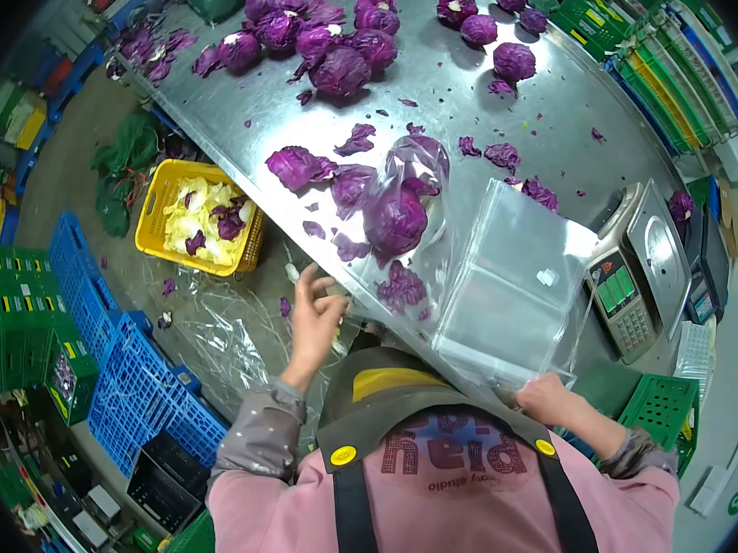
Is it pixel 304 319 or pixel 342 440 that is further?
pixel 304 319

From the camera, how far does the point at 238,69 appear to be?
0.480m

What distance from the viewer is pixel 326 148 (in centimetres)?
48.8

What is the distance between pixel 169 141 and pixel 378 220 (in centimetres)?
153.9

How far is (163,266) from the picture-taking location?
123.9 cm

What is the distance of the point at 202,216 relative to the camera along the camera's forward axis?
1.097m

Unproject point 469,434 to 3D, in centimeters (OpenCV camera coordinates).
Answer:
(9.4, 14.9, 22.4)

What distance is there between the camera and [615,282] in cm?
42.9

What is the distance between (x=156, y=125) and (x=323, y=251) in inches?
59.53

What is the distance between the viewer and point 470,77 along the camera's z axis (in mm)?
513

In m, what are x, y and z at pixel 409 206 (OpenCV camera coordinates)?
(0.057, -0.100, 0.394)

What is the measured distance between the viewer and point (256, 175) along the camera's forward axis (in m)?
0.489

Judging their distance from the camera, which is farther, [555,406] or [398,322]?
[398,322]

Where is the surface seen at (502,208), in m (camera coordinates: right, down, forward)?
(0.251, -0.129, 0.483)

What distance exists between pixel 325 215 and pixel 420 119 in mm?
273

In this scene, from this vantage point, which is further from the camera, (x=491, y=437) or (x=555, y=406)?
(x=555, y=406)

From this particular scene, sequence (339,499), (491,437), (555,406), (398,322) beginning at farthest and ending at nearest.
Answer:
(398,322), (555,406), (491,437), (339,499)

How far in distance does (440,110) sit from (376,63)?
0.164m

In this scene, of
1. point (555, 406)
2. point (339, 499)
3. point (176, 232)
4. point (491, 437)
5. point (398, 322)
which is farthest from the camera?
point (176, 232)

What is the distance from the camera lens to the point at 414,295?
46.9 centimetres

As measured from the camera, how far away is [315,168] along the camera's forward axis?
0.464 metres

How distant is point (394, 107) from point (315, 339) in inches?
18.25

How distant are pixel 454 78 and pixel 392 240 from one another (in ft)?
1.475
